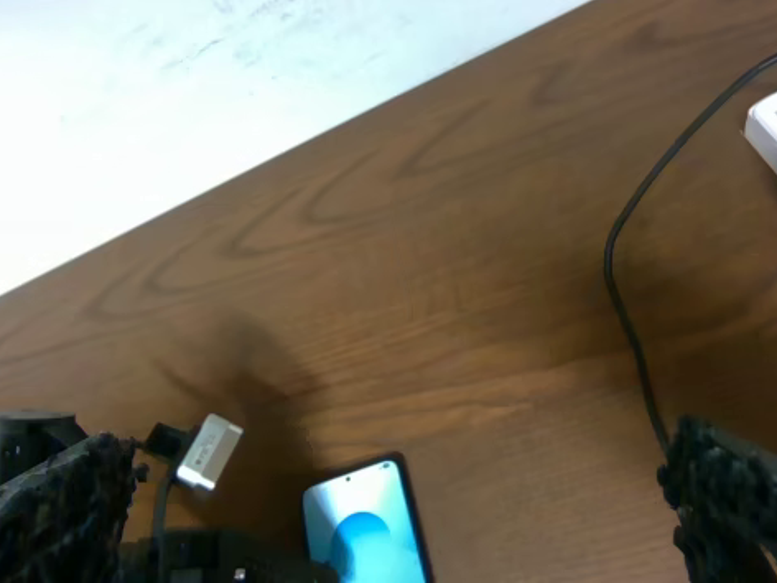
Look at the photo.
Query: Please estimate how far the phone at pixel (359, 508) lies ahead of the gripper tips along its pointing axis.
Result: 0.192 meters
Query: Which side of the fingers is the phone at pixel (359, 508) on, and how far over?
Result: 0.018 meters to the left
